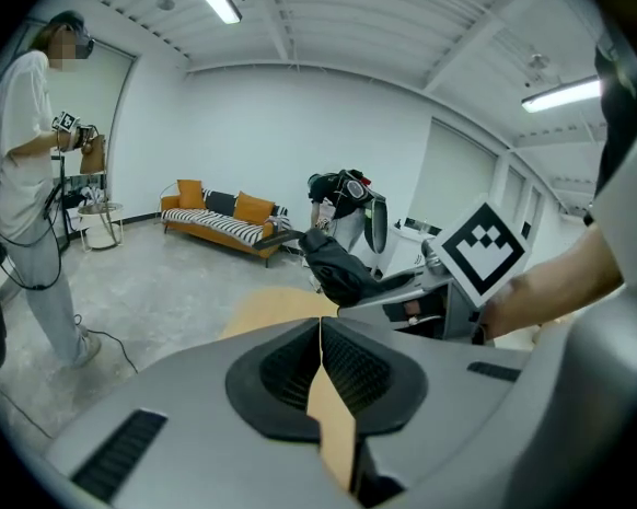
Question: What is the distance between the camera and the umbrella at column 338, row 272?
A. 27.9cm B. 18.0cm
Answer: B.

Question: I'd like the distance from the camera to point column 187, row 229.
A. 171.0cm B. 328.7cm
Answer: A.

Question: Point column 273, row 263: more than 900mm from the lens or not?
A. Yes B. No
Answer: A.

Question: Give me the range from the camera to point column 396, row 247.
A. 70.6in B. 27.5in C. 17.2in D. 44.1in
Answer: A.

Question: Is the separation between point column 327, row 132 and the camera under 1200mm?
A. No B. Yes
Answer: A.

